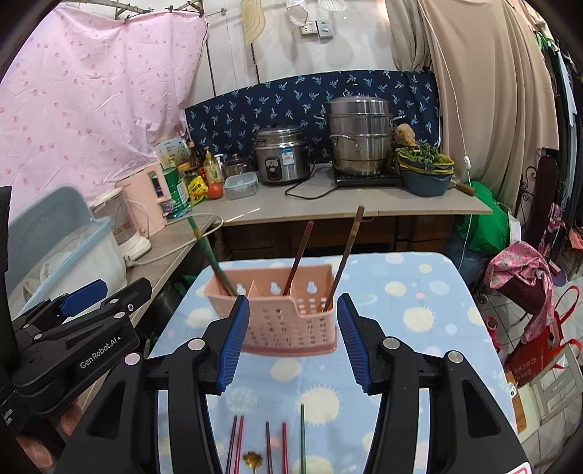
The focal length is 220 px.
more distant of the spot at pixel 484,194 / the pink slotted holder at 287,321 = The spot at pixel 484,194.
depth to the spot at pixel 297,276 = 34.3cm.
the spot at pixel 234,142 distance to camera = 121.9cm.
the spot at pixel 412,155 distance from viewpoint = 71.1cm.
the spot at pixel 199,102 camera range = 106.4cm.
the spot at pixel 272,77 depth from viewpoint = 104.5cm.
